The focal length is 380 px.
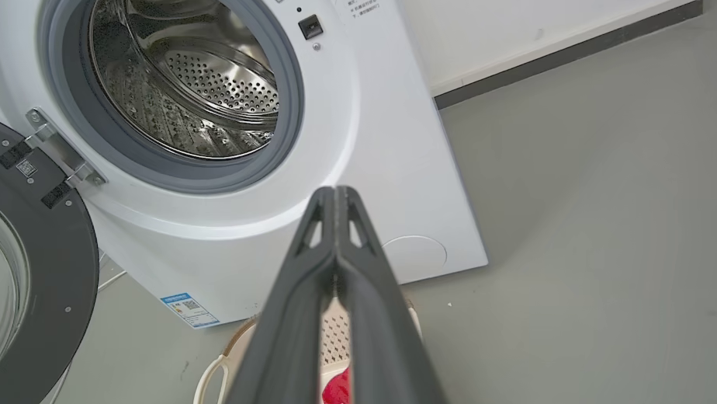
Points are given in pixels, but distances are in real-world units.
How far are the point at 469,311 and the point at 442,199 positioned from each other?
20.6 cm

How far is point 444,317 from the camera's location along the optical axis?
25.78 inches

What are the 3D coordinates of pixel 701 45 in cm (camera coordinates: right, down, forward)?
(76.1, -34.7, 86.6)

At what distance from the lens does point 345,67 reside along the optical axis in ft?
1.47

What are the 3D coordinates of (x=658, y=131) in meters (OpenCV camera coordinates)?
(0.562, -0.133, 0.748)

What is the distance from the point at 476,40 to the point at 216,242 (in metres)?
0.81

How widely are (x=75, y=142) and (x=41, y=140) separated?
4.2 cm

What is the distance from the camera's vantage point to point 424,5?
934 mm

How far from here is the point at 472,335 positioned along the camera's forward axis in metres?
0.61

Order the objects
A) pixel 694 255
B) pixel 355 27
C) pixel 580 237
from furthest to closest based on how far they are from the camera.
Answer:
pixel 580 237 → pixel 694 255 → pixel 355 27

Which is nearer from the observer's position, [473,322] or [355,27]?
[355,27]

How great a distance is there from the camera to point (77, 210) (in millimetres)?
536

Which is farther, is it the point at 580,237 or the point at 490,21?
the point at 490,21

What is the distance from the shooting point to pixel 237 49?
2.646 feet

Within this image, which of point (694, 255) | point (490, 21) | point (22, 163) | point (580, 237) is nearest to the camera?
point (22, 163)

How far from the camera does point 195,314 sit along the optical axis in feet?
2.53

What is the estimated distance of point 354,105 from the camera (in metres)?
0.48

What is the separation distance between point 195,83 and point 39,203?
46.1 centimetres

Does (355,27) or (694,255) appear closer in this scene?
(355,27)

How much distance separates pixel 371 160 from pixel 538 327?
34.5 cm

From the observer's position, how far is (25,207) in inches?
18.76

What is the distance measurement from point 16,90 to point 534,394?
31.68 inches

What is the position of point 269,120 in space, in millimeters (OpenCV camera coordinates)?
(-214, -195, 898)
